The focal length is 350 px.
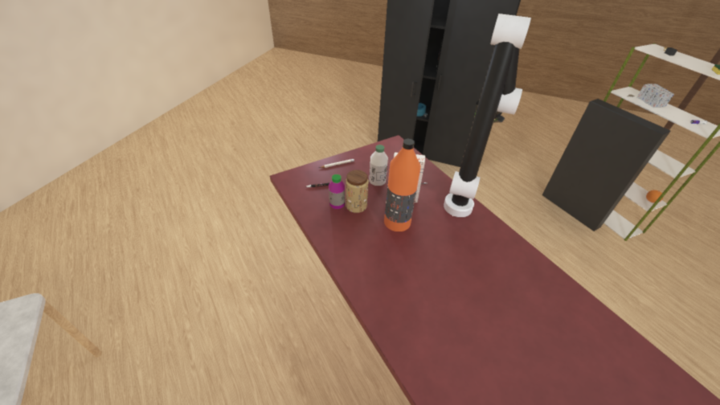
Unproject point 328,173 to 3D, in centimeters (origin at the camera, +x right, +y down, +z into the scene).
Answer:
(-12.1, -11.2, 133.0)

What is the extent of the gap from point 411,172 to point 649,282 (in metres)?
1.803

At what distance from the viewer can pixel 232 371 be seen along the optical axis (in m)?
1.505

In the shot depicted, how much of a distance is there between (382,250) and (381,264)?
5.5 centimetres

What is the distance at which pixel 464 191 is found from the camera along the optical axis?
43.63 inches

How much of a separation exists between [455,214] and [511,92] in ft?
1.358

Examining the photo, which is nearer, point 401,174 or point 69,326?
point 401,174

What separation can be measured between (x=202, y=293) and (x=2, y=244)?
126.8cm

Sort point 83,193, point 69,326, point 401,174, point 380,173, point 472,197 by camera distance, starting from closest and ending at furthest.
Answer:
point 401,174, point 472,197, point 380,173, point 69,326, point 83,193

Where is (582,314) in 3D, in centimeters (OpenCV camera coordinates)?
(58.9, 29.6, 91.8)

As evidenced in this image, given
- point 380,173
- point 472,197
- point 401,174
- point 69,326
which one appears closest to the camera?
point 401,174

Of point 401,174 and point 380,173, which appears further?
point 380,173

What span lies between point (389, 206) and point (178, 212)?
1678 mm

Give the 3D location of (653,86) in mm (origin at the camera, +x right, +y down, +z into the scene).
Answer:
(1576, -623, 1866)

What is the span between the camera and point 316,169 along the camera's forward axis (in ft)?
4.418

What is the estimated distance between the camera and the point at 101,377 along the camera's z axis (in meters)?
1.475

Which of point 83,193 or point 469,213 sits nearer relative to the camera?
point 469,213

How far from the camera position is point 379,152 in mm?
1201

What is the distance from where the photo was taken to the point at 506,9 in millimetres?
1887

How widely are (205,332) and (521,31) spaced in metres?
1.712

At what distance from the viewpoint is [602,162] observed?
1986mm

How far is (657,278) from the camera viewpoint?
6.313 feet

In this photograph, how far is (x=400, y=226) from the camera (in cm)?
110.1
